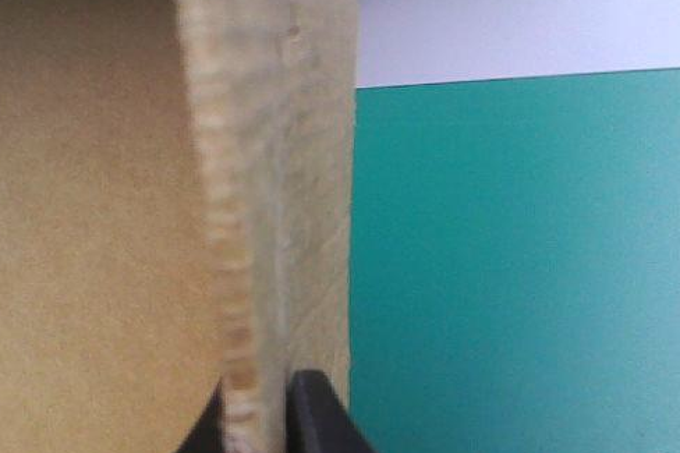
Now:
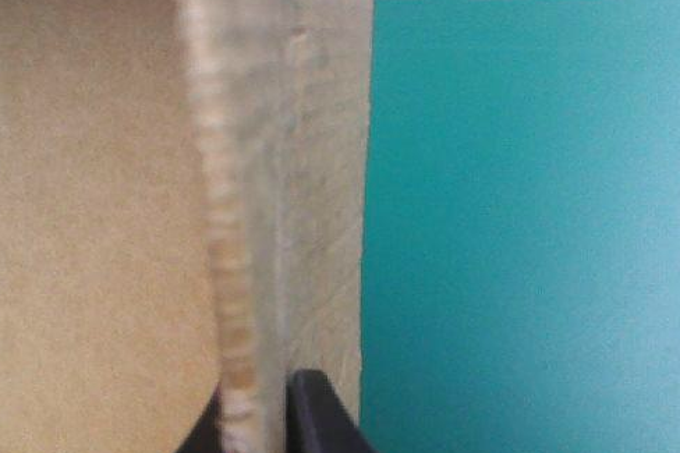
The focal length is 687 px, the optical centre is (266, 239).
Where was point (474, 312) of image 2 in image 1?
[460, 291]
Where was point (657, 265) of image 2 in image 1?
[575, 249]
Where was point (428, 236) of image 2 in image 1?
[426, 246]
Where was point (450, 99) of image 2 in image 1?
[436, 156]
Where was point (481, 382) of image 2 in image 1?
[467, 334]
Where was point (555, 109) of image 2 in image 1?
[507, 158]
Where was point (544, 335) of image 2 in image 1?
[506, 300]
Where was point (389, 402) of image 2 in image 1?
[405, 354]
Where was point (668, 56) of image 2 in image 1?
[578, 120]
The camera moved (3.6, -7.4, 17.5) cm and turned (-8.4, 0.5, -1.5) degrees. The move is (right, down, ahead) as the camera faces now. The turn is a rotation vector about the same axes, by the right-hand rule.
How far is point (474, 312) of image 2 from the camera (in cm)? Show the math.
Match in image 1: (460, 291)
Lens distortion: small
With the camera's turn undone = (460, 291) rotated by (8.4, -0.5, 1.5) degrees = (453, 195)
Parallax in y = 195 - 312 = -117 px
Pixels from centre = 195 - 239 = -44 px
Depth = (focal length * move down - pixels from centre * move ahead) / parallax = (687 * (-7.4) - (-44) * 17.5) / (-117) = (-5083.8 - (-770)) / (-117) = -4313.8 / (-117) = 36.9 cm
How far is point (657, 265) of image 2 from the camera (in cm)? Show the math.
Match in image 1: (575, 249)
Lens distortion: small
With the camera's turn undone = (575, 249) rotated by (8.4, -0.5, 1.5) degrees = (571, 156)
Parallax in y = 156 - 265 = -109 px
Pixels from centre = 156 - 239 = -83 px
Depth = (focal length * move down - pixels from centre * move ahead) / parallax = (687 * (-7.4) - (-83) * 17.5) / (-109) = (-5083.8 - (-1452.5)) / (-109) = -3631.3 / (-109) = 33.3 cm
